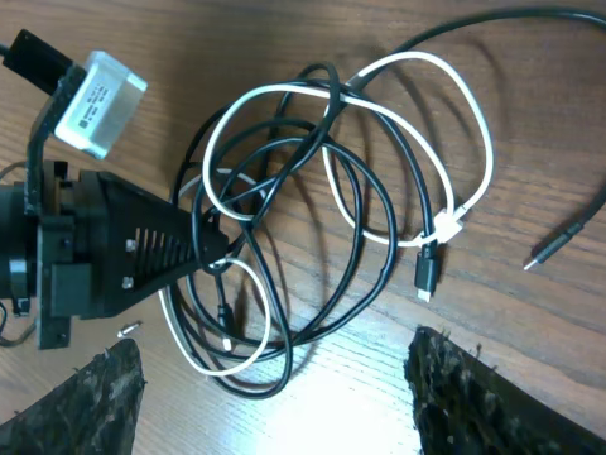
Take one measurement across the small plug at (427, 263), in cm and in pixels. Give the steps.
Actual size: about 3.2 cm
Edge pixels: (424, 299), (430, 243)
Size in the image = sqrt((430 - 424)^2 + (299 - 243)^2) = 56 px
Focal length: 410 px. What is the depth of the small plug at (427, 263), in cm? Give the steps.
Distance from the camera = focal length * actual size / size in the image = 410 * 3.2 / 56 = 23.4 cm
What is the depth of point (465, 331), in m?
0.221
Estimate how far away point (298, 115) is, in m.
0.270
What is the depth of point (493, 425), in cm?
6.0
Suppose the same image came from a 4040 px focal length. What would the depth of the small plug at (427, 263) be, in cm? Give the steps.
Distance from the camera = focal length * actual size / size in the image = 4040 * 3.2 / 56 = 230.9 cm
